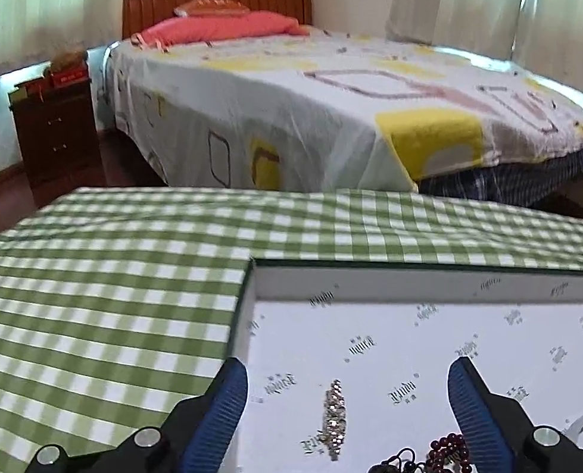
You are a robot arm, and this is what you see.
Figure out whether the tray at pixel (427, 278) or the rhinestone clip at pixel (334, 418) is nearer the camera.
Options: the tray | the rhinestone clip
the rhinestone clip
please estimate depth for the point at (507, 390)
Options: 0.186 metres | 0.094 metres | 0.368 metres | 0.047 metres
0.186 metres
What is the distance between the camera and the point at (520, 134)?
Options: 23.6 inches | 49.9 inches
23.6 inches
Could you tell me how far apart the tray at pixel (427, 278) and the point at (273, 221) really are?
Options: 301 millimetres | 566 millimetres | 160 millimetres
160 millimetres
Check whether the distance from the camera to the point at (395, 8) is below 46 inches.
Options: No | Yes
No
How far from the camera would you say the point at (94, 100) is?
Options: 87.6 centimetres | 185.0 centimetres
185.0 centimetres
